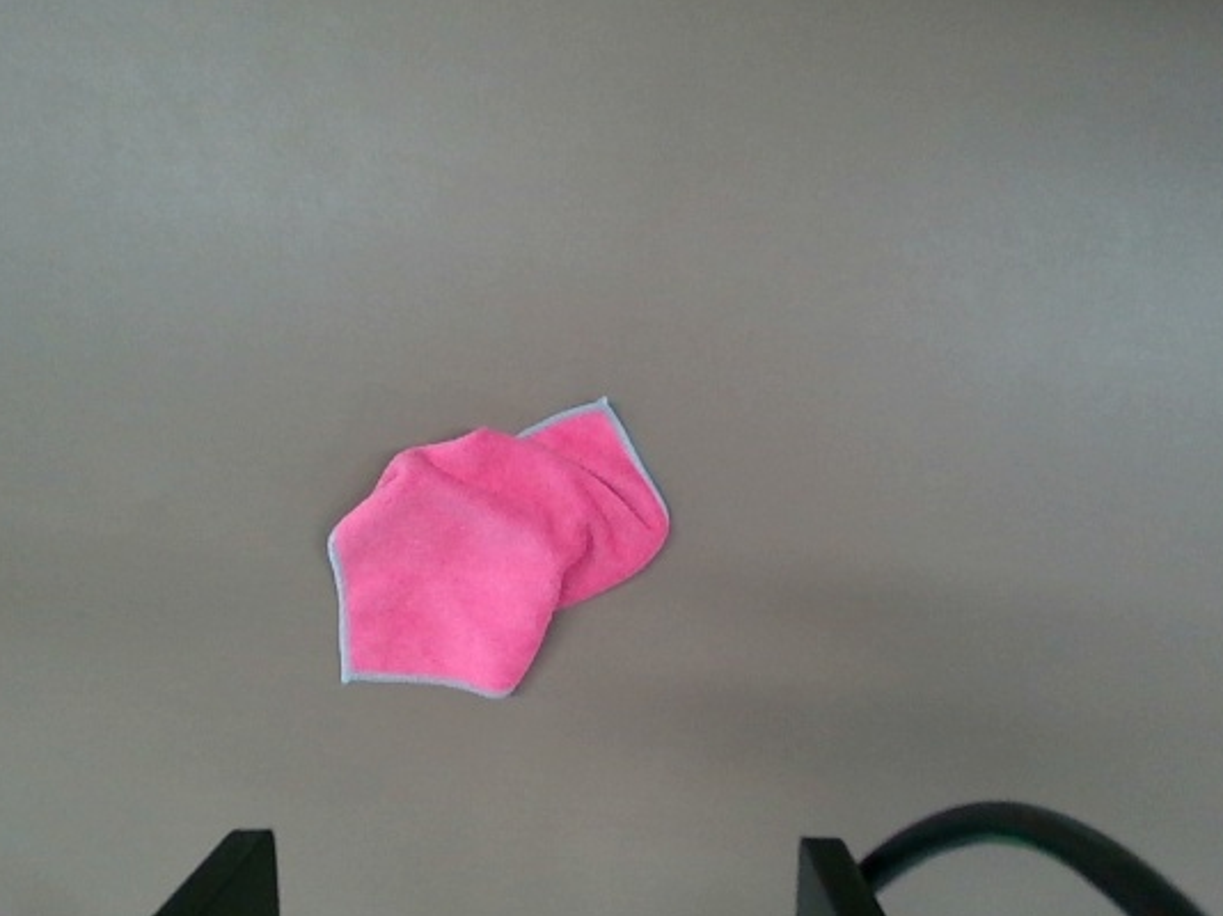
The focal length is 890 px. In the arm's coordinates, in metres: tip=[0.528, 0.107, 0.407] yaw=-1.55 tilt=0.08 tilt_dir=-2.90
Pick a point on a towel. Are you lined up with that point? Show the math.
Towel: at (488, 527)
Where the gripper would land: (568, 505)
Gap right in the image: about -0.049 m
Gap up in the image: about -0.013 m
Image right, in the arm's axes = (cos(yaw), sin(yaw)) = (cos(-1.55), sin(-1.55)) = (0.021, -1.000)
Image up, in the arm's axes = (-sin(yaw), cos(yaw)) = (1.000, 0.021)
Move = gap right * image right + gap up * image up = -0.049 * (0.021, -1.000) + (-0.013) * (1.000, 0.021) = (-0.014, 0.049) m
Goal = tip + move = (0.528, 0.107) + (-0.014, 0.049) = (0.514, 0.156) m
Distance to move = sqrt((-0.014)^2 + 0.049^2) = 0.051 m
Lined up (within 0.02 m)? 0.051 >= 0.02, so no
